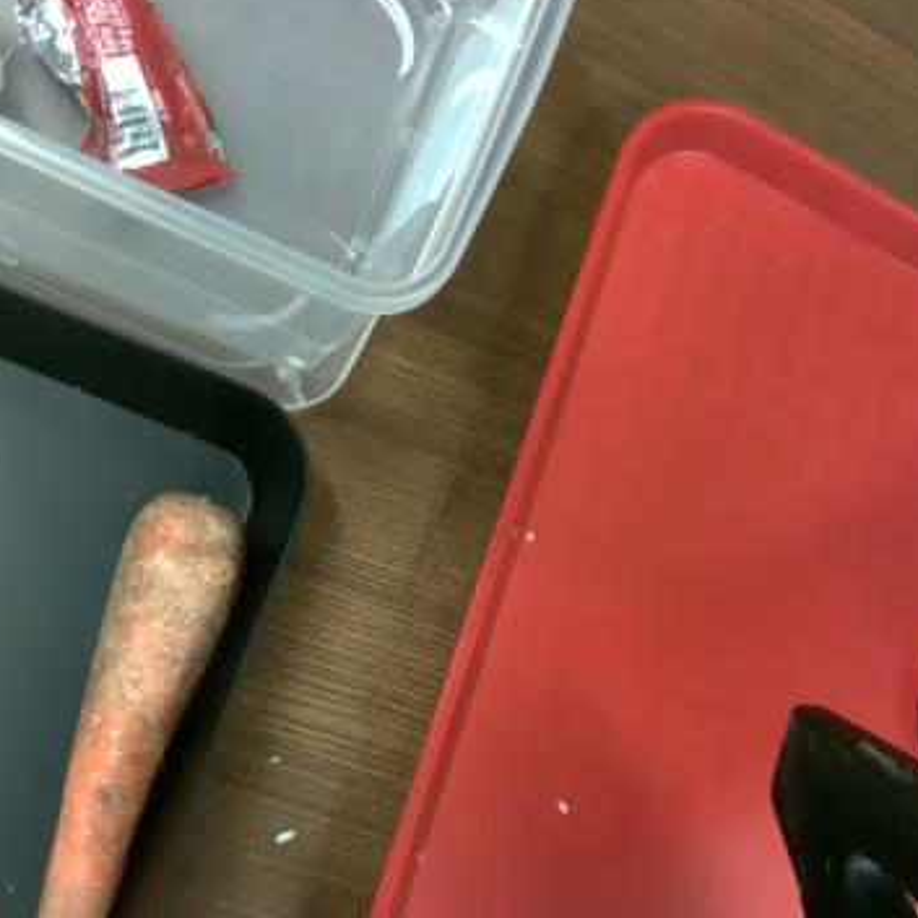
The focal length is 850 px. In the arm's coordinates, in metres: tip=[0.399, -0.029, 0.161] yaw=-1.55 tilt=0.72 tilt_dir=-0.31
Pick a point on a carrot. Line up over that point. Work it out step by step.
Carrot: at (141, 669)
Going straight down, the gripper lands at: (218, 681)
Error right in the image: about -0.022 m
Error up in the image: about 0.003 m
Image right, in the arm's axes = (cos(yaw), sin(yaw)) = (cos(-1.55), sin(-1.55)) = (0.021, -1.000)
Image up, in the arm's axes = (-sin(yaw), cos(yaw)) = (1.000, 0.021)
Move = error right * image right + error up * image up = -0.022 * (0.021, -1.000) + 0.003 * (1.000, 0.021) = (0.003, 0.022) m
Target = tip + move = (0.399, -0.029) + (0.003, 0.022) = (0.402, -0.007) m
Length of the move = sqrt(0.003^2 + 0.022^2) = 0.022 m
Already lined up (within 0.02 m)? 0.022 >= 0.02, so no
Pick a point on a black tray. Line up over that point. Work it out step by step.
Black tray: at (63, 425)
Going straight down, the gripper lands at: (218, 681)
Error right in the image: about -0.049 m
Error up in the image: about 0.076 m
Image right, in the arm's axes = (cos(yaw), sin(yaw)) = (cos(-1.55), sin(-1.55)) = (0.021, -1.000)
Image up, in the arm's axes = (-sin(yaw), cos(yaw)) = (1.000, 0.021)
Move = error right * image right + error up * image up = -0.049 * (0.021, -1.000) + 0.076 * (1.000, 0.021) = (0.075, 0.051) m
Target = tip + move = (0.399, -0.029) + (0.075, 0.051) = (0.474, 0.022) m
Length of the move = sqrt(0.075^2 + 0.051^2) = 0.091 m
Already lined up (within 0.02 m)? 0.091 >= 0.02, so no
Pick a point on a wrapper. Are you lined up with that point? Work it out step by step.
Wrapper: at (126, 74)
Going straight down, the gripper lands at: (218, 681)
Error right in the image: about -0.039 m
Error up in the image: about 0.188 m
Image right, in the arm's axes = (cos(yaw), sin(yaw)) = (cos(-1.55), sin(-1.55)) = (0.021, -1.000)
Image up, in the arm's axes = (-sin(yaw), cos(yaw)) = (1.000, 0.021)
Move = error right * image right + error up * image up = -0.039 * (0.021, -1.000) + 0.188 * (1.000, 0.021) = (0.187, 0.043) m
Target = tip + move = (0.399, -0.029) + (0.187, 0.043) = (0.586, 0.014) m
Length of the move = sqrt(0.187^2 + 0.043^2) = 0.192 m
Lined up (within 0.02 m)? 0.192 >= 0.02, so no
